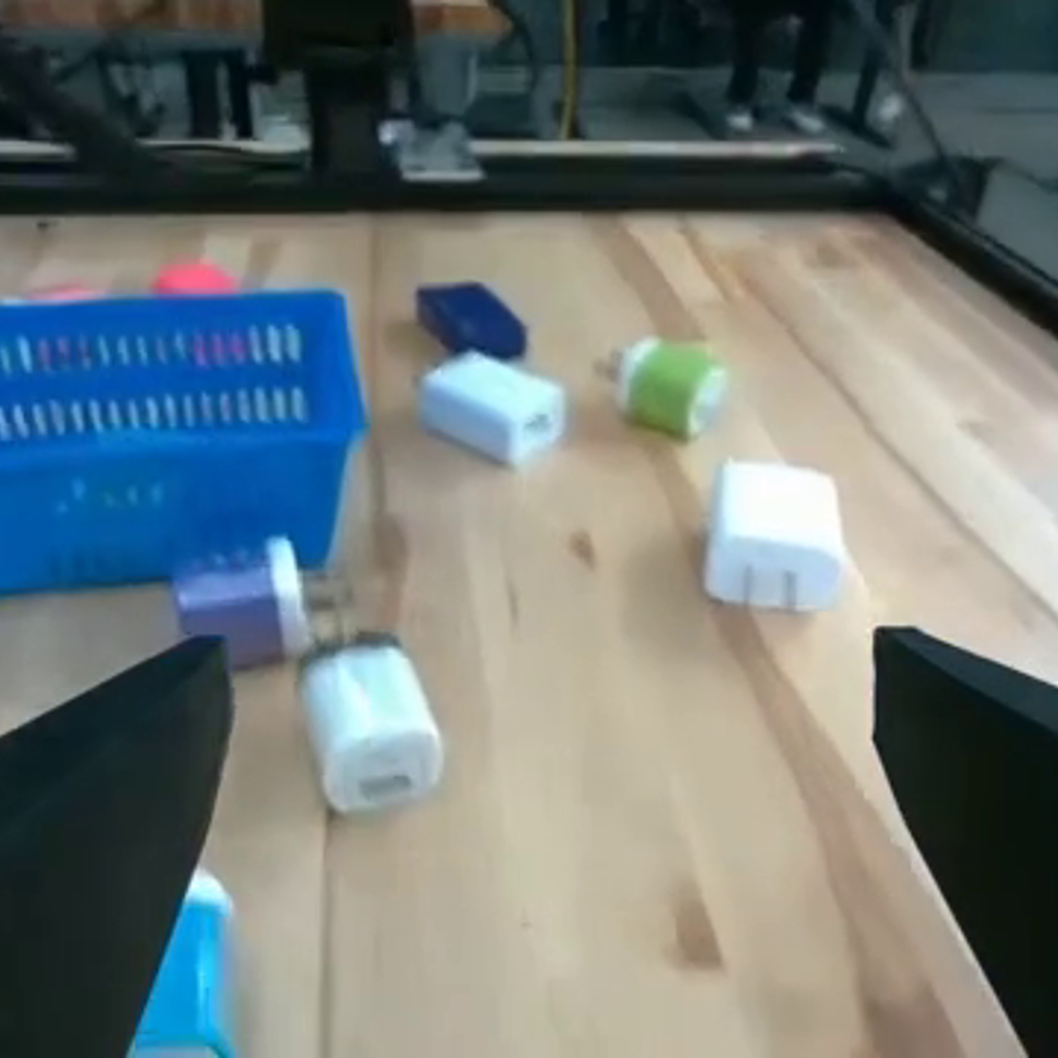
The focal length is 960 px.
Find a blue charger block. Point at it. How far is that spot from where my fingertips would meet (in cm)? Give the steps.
Where the fingertips would meet: pixel (576, 682), depth ~ 10.9 cm
Blue charger block: pixel (465, 312), depth ~ 45.5 cm
Forward = object depth - fingertip depth = 45.5 - 10.9 = 34.6 cm
Right of the fingertips ~ -1.9 cm
Down from the fingertips ~ -11.6 cm
Total distance = sqrt(forward**2 + right**2 + down**2) = sqrt(34.6**2 + (-1.9)**2 + (-11.6)**2) = 36.5 cm
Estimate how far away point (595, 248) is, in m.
0.579
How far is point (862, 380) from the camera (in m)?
0.443
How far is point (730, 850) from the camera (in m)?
0.240
